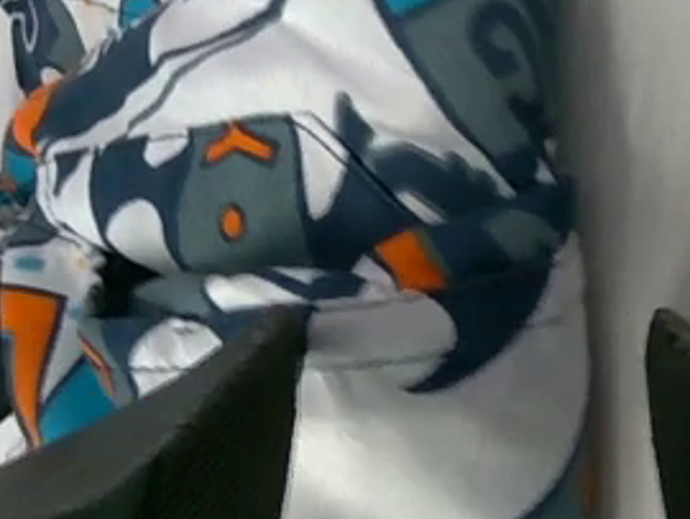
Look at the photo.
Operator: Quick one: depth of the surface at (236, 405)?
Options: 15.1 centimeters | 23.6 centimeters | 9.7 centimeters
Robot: 9.7 centimeters
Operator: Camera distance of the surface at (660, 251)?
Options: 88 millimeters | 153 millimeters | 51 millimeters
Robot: 153 millimeters
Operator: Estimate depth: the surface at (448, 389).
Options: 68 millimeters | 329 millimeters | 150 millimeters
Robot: 150 millimeters
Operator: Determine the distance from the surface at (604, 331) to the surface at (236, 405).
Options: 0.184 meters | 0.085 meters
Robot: 0.085 meters
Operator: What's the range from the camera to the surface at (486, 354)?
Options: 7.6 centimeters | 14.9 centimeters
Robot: 14.9 centimeters
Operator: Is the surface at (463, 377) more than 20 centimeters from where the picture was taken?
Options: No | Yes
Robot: No
